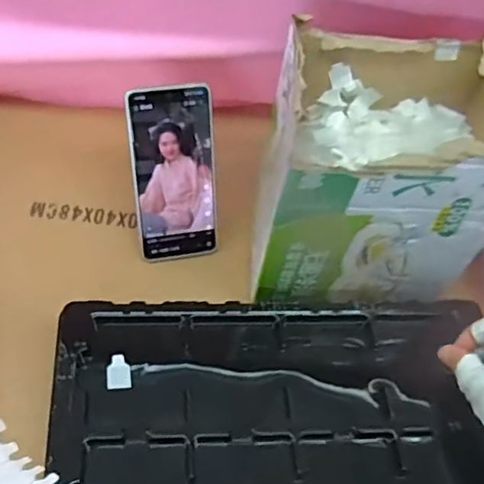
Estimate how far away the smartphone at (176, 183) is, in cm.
57.3
